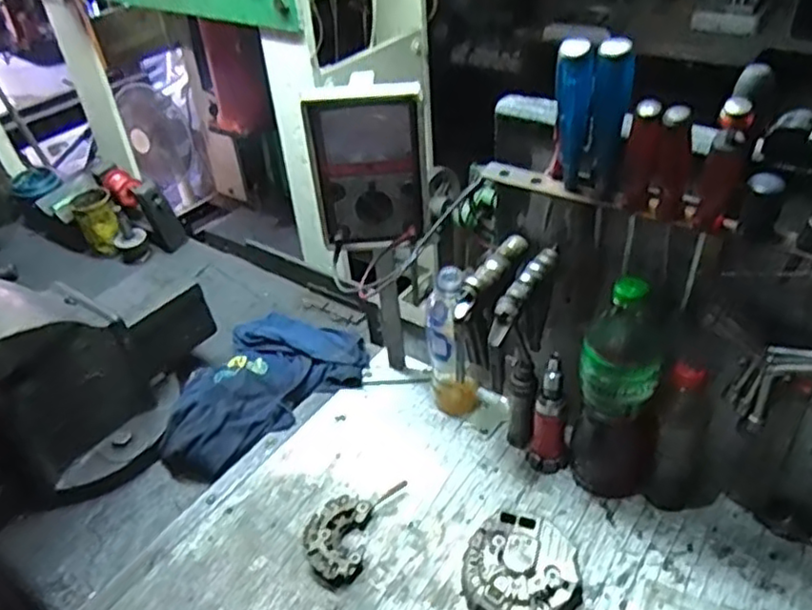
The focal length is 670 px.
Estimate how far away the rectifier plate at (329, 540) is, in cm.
72.3
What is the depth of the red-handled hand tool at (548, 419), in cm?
73.9
